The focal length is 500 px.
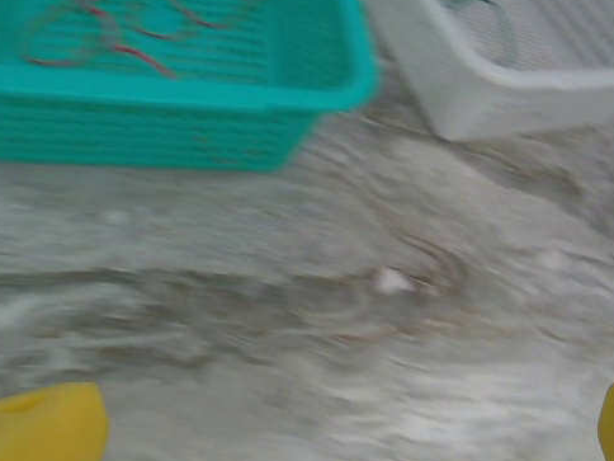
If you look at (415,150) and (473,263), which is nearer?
(473,263)

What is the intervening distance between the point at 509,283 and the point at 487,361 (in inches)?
2.47

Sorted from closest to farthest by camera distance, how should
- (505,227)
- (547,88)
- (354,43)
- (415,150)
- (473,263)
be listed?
(354,43) → (547,88) → (473,263) → (505,227) → (415,150)

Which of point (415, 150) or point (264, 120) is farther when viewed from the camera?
point (415, 150)

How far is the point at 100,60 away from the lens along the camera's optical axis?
1.237ft

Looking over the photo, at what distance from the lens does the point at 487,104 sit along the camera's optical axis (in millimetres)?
336

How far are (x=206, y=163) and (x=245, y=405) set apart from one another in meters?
0.15

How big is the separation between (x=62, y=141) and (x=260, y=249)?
0.13m

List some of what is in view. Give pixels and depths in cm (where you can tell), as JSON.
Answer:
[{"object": "teal basket", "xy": [161, 111]}, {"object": "table", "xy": [352, 301], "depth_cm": 31.2}, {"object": "reddish-brown cable", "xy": [124, 46]}]

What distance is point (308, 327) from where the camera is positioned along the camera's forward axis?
11.73 inches

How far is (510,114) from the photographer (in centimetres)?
36.0

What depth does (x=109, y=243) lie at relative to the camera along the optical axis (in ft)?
1.00

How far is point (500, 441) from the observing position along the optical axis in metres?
0.28

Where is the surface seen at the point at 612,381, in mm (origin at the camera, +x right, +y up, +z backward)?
(201, -100, -313)

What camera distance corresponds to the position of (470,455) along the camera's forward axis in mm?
273

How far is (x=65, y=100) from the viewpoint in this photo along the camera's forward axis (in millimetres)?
250

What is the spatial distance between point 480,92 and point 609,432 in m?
0.28

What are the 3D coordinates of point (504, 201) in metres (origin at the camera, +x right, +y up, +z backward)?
(0.155, 0.023, -0.381)
